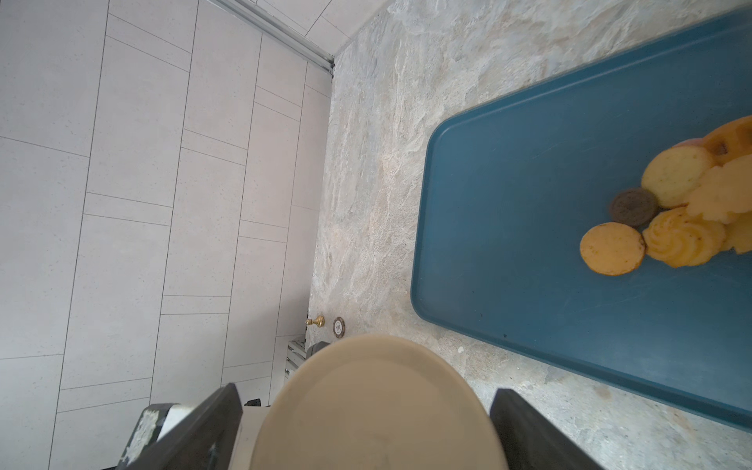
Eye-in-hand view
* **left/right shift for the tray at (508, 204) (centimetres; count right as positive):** +16.6
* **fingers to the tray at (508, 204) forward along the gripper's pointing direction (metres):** 0.236
